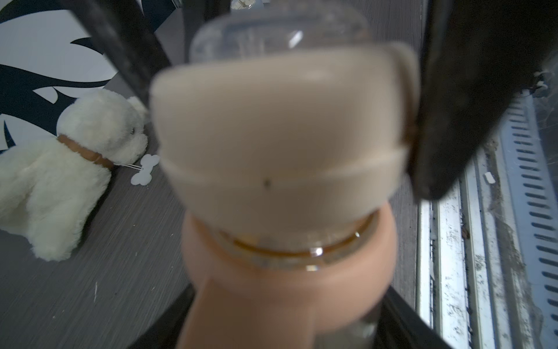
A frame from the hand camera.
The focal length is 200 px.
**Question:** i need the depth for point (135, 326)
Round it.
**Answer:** 6 centimeters.

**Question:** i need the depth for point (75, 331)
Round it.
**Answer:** 24 centimeters.

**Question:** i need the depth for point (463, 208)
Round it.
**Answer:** 23 centimeters.

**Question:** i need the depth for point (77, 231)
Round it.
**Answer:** 28 centimeters.

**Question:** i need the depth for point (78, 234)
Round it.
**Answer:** 27 centimeters.

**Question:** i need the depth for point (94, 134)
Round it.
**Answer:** 27 centimeters.

